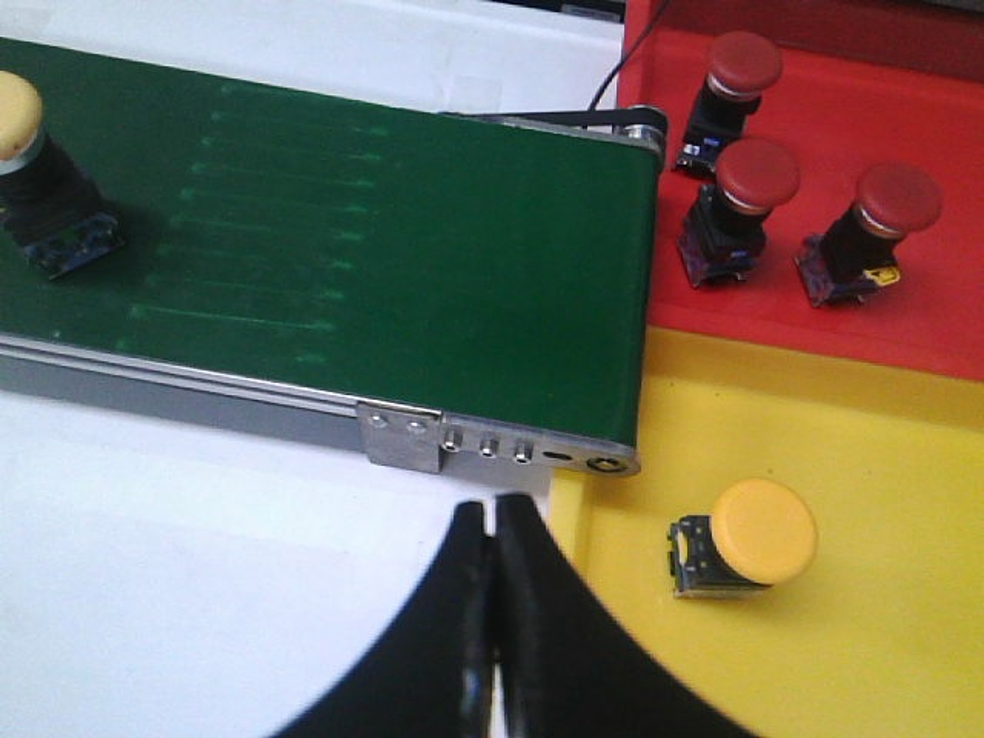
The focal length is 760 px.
In 3D, how far are the fingertips from the yellow tray at (892,617) (inches)? A rough figure will do. Reply in plain English. Answer: The distance separating the yellow tray at (892,617) from the fingertips is 12 inches.
remaining end effector advance to the red tray at (861,331) (inches)? A rough figure will do. Reply in plain English. Answer: The forward offset of the red tray at (861,331) from the gripper's fingertips along the gripper's axis is 11 inches.
Determine the left-right offset of the red tray at (861,331) from the fingertips. Give it in inches. A rough figure will do. Reply in plain English. Answer: The left/right displacement of the red tray at (861,331) relative to the tool tip is 7 inches right.
